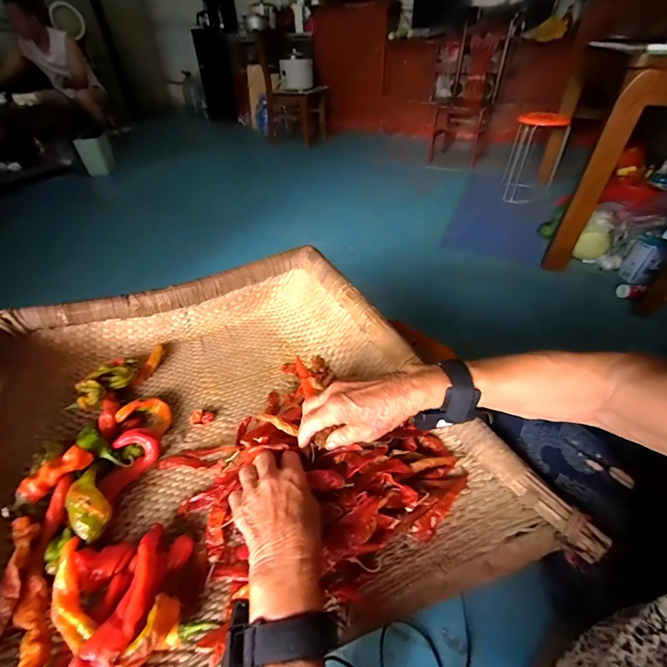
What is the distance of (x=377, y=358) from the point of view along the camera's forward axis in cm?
58.1

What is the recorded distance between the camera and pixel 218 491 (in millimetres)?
428

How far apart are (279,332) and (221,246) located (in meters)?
1.794

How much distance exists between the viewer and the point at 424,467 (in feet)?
1.430

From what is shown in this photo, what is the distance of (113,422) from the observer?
507 mm

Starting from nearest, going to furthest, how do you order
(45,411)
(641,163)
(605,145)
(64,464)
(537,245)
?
(64,464), (45,411), (605,145), (537,245), (641,163)

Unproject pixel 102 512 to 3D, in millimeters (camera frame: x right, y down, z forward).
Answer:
(-265, 205, 394)

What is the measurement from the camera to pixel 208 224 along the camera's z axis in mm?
2246

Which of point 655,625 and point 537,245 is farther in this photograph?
point 537,245

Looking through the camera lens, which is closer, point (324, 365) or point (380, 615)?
point (380, 615)

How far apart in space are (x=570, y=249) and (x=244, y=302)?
61.68 inches

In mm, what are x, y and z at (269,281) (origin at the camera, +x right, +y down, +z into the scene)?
(-139, -113, 744)

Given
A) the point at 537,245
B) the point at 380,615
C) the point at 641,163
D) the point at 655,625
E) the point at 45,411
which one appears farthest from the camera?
the point at 641,163

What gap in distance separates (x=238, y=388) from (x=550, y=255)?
165.1 centimetres

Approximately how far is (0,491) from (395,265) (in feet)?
6.228

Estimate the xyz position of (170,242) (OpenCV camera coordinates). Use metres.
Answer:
(-1.021, -0.574, 2.154)

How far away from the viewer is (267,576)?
0.882 ft

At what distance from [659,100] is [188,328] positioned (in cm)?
149.0

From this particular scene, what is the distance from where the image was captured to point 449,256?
1.874 m

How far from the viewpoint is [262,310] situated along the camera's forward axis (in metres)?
0.763

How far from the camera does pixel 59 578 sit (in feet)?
1.067

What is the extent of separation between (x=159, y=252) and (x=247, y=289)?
5.641ft
